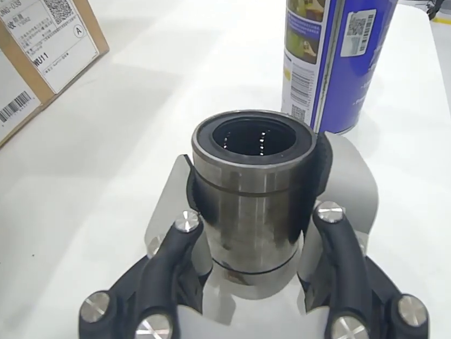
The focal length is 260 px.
Would a person carrying the cylinder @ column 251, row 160 over to the box @ column 13, row 29 have to move it toward the right or the left side of the photo?
left
Would a 2 centimetres gap between the fingers be too small for the cylinder?
yes
Picture-wise, does getting the cylinder to the box @ column 13, row 29 require moving it down or up?
up
